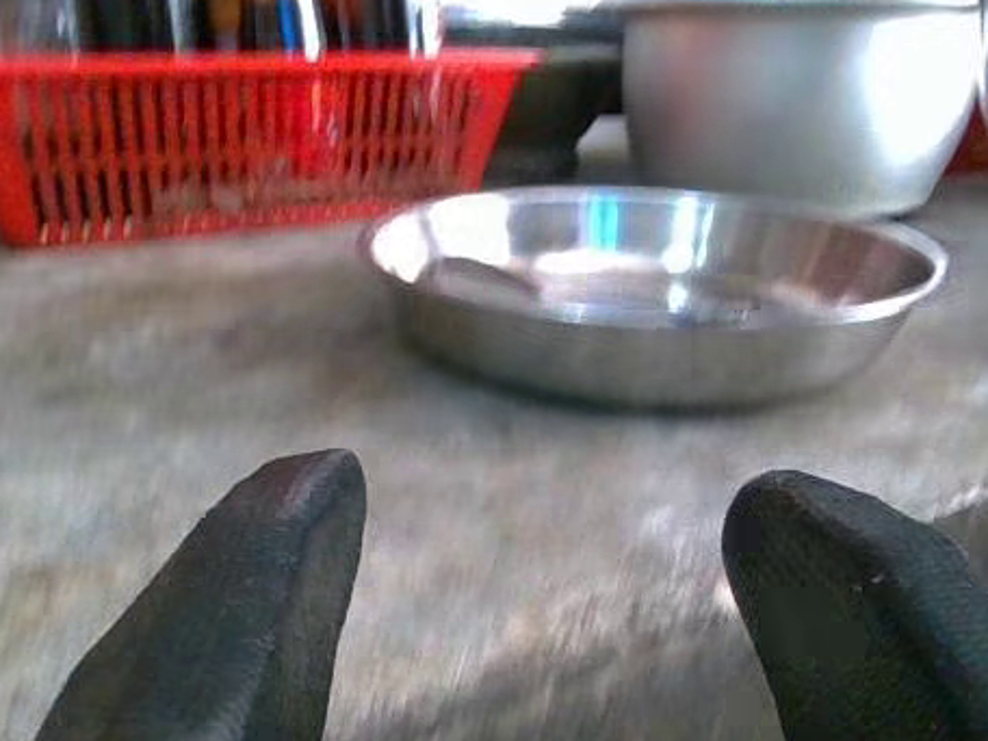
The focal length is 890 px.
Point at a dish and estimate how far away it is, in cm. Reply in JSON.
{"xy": [657, 284], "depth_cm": 34.1}
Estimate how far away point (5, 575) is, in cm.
16.7
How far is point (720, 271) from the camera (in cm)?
33.8
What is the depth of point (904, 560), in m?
0.07
